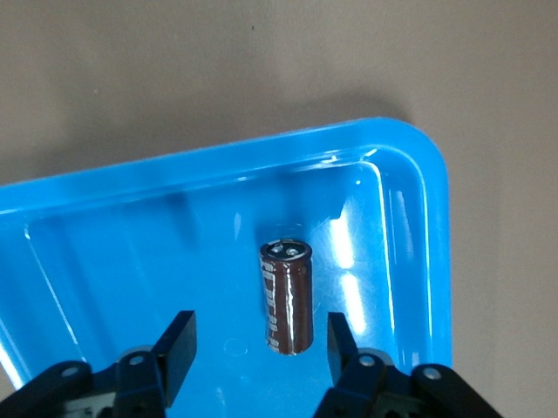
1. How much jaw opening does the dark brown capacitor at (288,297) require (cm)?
around 2.5 centimeters
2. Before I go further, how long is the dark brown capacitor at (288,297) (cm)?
around 6.7 centimeters
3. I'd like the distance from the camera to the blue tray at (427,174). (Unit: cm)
around 15.8 centimeters
